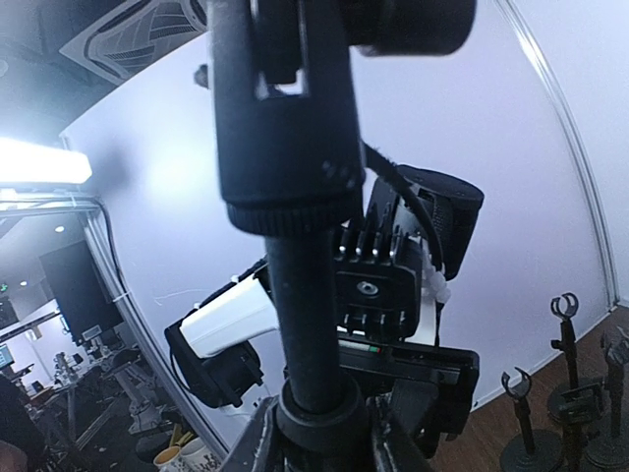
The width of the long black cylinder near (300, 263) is 1.0 cm.
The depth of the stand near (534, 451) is 5.4 cm.
